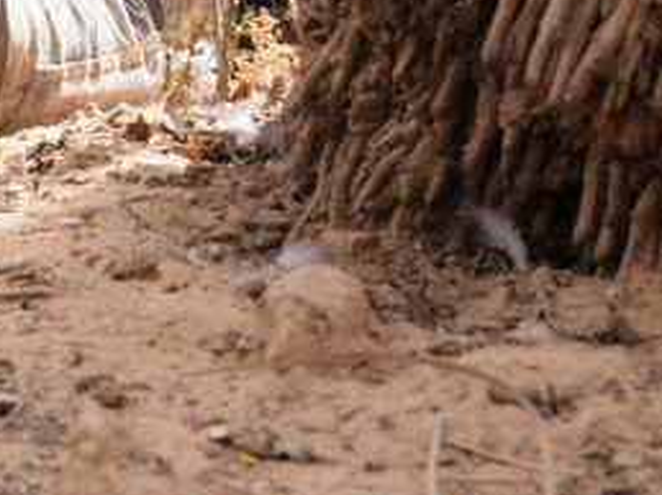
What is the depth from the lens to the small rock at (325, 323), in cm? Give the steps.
Edge pixels: (260, 317), (375, 317)
Real size across the view ≈ 6.7 cm
Apparent size = 375 - 260 = 115 px
Focal length ≈ 5460 px
Distance from the camera = focal length * real size / apparent size = 5460 * 6.7 / 115 = 318.1 cm
